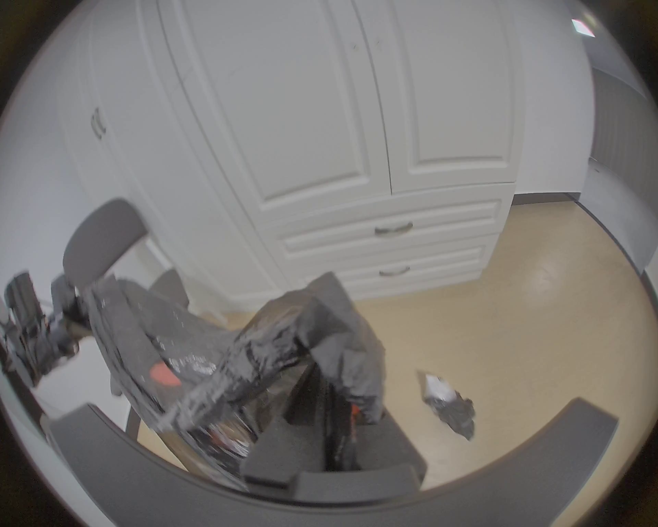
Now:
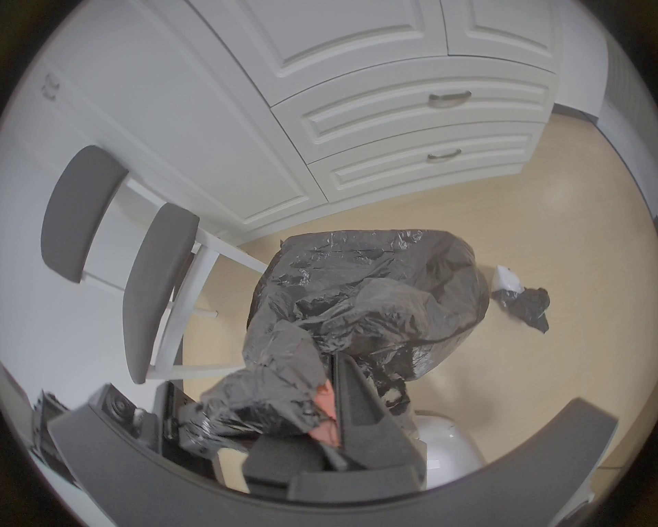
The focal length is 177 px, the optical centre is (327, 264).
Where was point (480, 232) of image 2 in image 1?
[425, 339]
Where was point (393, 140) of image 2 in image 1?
[348, 260]
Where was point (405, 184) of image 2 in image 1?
[363, 291]
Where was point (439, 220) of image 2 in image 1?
[389, 325]
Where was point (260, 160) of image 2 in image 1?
[246, 260]
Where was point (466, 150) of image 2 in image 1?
[415, 267]
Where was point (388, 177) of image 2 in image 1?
[346, 286]
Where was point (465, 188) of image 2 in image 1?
[420, 295]
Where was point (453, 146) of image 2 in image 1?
[403, 264]
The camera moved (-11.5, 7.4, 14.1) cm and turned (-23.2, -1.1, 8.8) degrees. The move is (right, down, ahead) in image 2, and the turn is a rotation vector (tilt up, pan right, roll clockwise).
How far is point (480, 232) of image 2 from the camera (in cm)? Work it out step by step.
In image 1: (425, 339)
Lens distortion: too large to triangulate
Depth by eye ≈ 46.1 cm
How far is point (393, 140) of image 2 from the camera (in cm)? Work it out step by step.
In image 1: (348, 260)
Lens distortion: too large to triangulate
Depth by eye ≈ 39.3 cm
